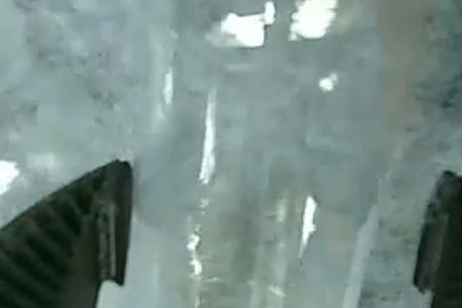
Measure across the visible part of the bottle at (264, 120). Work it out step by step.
Real size ~ 4.5 cm
Opposite edges: (170, 104), (393, 142)
Apparent size = sqrt((393 - 170)**2 + (142 - 104)**2) = 226 px
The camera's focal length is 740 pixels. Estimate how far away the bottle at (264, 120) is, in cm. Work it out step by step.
Depth = focal length * real size / apparent size = 740 * 4.5 / 226 = 14.7 cm
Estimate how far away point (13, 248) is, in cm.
10.2
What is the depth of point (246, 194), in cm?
15.1
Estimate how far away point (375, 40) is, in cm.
13.3
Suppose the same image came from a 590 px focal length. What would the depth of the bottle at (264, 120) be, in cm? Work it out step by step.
Depth = focal length * real size / apparent size = 590 * 4.5 / 226 = 11.7 cm
